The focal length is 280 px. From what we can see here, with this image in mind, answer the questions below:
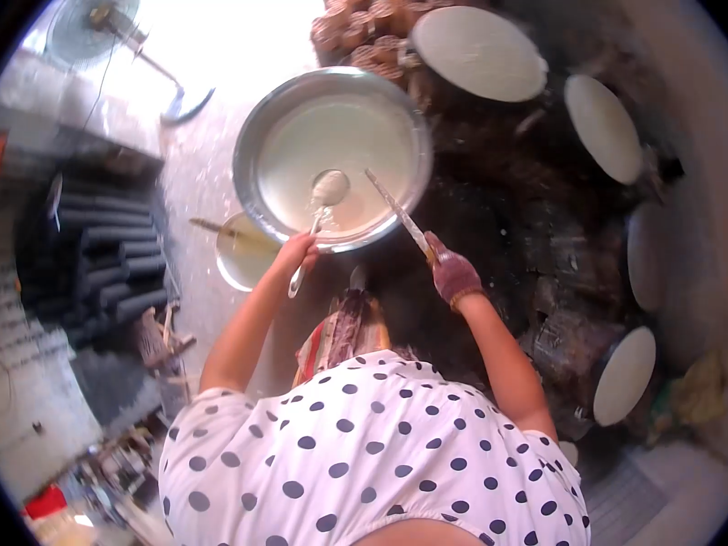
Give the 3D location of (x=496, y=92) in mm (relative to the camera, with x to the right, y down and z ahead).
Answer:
(338, -476, 553)

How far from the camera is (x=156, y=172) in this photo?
136.1cm

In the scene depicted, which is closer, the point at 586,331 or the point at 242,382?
the point at 242,382

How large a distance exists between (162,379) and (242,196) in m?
1.405

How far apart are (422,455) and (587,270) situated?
979 millimetres

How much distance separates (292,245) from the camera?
522 millimetres

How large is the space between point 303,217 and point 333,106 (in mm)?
369

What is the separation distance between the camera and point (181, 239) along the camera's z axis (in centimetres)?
143.3

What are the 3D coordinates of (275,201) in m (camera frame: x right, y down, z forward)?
(-0.280, -0.226, 0.837)

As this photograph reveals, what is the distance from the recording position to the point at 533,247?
3.854ft

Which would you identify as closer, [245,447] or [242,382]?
[245,447]

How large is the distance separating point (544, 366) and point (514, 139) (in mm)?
950

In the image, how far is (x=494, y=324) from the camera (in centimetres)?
42.3

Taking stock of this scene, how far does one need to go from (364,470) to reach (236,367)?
275 millimetres

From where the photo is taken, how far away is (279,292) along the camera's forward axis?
0.480m

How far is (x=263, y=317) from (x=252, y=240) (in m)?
0.475

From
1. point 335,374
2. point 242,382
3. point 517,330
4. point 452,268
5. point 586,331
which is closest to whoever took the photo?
point 335,374

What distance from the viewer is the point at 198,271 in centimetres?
145.7

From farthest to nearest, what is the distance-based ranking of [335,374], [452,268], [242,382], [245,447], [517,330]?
[517,330], [452,268], [242,382], [335,374], [245,447]

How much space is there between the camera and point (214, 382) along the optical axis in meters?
0.351

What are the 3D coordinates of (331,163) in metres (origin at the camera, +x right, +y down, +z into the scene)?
(-0.104, -0.341, 0.821)

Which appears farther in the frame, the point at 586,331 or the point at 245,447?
the point at 586,331

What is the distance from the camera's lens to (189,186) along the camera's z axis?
55.15 inches
